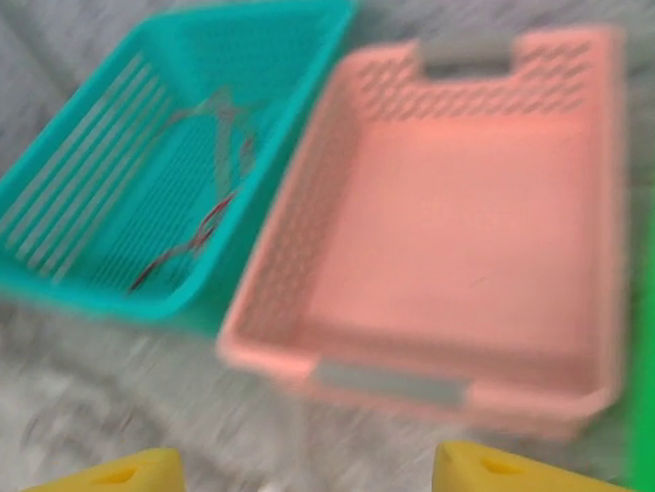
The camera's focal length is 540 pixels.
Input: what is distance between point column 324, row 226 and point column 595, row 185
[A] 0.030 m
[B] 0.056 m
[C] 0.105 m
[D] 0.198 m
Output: [D]
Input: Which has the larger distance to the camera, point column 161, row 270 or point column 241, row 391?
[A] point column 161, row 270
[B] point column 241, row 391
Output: [A]
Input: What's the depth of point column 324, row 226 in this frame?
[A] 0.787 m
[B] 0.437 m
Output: [B]
